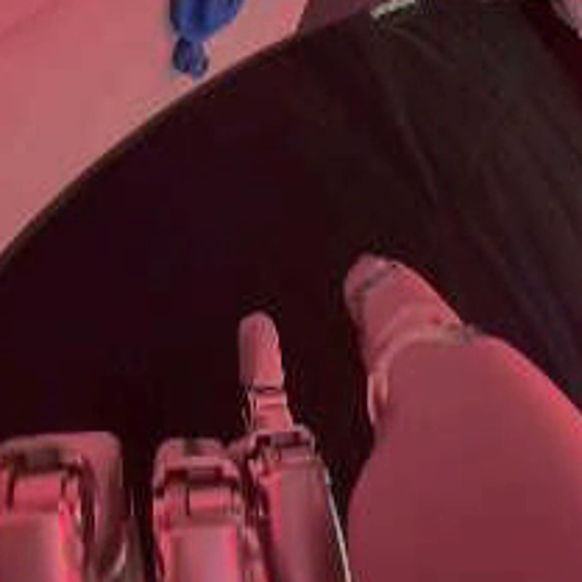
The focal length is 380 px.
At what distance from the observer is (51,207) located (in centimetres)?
23.0

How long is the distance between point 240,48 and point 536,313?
101.3 centimetres

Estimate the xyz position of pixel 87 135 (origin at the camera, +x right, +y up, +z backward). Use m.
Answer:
(-0.130, 0.084, -0.224)

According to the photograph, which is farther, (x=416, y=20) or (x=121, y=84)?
(x=416, y=20)

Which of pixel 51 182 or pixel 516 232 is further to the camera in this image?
pixel 516 232

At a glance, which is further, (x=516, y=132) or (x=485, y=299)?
(x=516, y=132)

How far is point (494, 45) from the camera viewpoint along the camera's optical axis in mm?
1504

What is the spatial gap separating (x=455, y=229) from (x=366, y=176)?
275 mm

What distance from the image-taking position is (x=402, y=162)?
0.901m

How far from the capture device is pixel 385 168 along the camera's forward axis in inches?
34.16

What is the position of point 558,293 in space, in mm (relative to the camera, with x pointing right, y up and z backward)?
(869, 33, -1044)

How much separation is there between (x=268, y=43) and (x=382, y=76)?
76.0 centimetres

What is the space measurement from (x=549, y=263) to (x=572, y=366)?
11.48 inches

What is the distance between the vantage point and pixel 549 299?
3.321ft

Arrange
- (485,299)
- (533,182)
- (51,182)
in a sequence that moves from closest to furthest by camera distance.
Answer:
(51,182) < (485,299) < (533,182)

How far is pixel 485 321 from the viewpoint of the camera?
845 mm

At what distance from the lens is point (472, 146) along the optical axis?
1.085 metres

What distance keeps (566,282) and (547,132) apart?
0.697 m

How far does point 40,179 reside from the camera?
0.207m

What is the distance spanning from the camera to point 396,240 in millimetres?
810

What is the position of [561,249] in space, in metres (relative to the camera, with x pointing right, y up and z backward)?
(0.953, 0.169, -1.140)

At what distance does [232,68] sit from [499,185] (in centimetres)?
104.1

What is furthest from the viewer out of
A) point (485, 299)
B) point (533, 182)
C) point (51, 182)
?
point (533, 182)
